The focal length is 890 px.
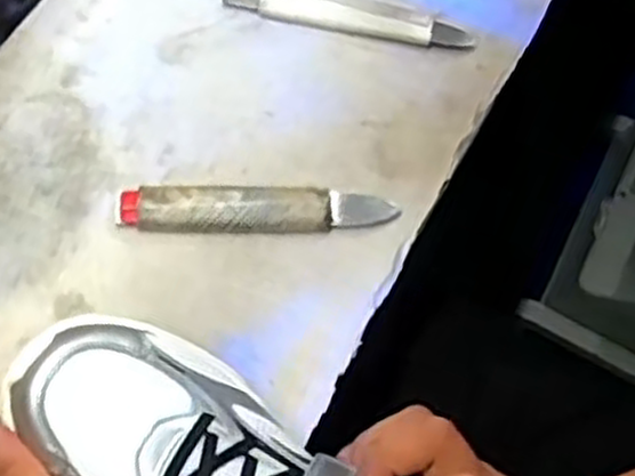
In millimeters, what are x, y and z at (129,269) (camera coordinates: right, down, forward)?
(-112, 19, 521)

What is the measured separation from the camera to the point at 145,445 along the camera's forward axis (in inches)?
15.63

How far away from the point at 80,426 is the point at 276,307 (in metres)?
0.155

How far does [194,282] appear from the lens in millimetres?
520

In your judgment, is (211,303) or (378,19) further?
(378,19)

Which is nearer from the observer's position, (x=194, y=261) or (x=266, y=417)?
(x=266, y=417)

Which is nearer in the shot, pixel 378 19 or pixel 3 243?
pixel 3 243

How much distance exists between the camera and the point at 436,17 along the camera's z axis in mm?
600

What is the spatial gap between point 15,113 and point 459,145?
0.284 m

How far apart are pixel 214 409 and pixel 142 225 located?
0.147 m

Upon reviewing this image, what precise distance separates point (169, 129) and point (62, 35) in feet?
0.327

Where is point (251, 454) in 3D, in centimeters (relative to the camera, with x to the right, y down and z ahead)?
(-3.0, 9.7, 40.2)

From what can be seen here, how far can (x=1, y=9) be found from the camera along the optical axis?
0.616 metres

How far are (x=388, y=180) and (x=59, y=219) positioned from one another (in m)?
0.203

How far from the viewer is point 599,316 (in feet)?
4.055

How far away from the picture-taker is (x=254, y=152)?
0.552m

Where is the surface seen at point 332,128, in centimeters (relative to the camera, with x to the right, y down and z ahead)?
(0.9, -7.0, 56.5)

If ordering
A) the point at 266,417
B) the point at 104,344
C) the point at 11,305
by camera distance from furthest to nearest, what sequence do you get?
the point at 11,305 > the point at 266,417 > the point at 104,344

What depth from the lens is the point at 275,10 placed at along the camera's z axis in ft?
1.946

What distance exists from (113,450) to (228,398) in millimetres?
64

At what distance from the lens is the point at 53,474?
0.387 m

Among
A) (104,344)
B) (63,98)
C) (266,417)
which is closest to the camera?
(104,344)

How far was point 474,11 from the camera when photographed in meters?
0.609
